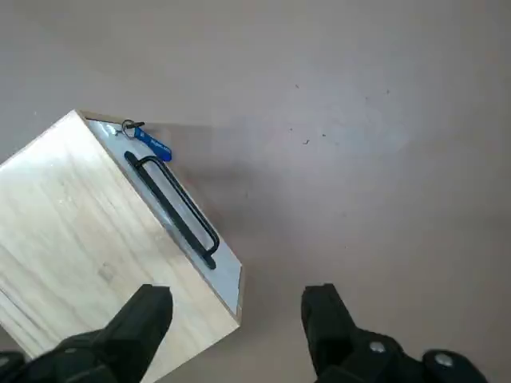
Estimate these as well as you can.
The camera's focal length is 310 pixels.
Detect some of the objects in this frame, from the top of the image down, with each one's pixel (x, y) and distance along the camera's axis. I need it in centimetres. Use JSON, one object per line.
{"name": "blue key tag", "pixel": [164, 152], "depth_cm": 52.7}
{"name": "wooden box", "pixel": [82, 227], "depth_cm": 39.0}

